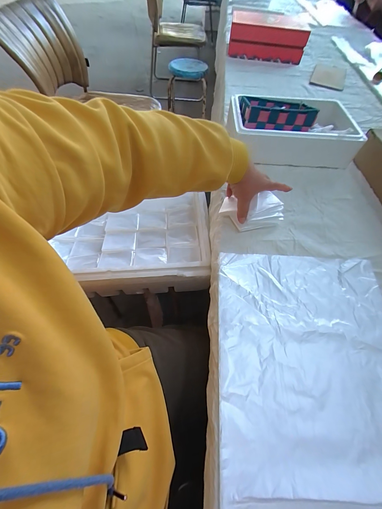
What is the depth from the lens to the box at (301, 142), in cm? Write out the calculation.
Edges: (226, 128), (365, 136)
True span parallel to the image plane ≈ 37.9 cm
Span in the image = √((365 − 226)² + (136 − 128)²) = 139 px
Focal length ≈ 220 px
Depth = focal length × true span / span in the image = 220 × 37.9 / 139 = 60.0 cm
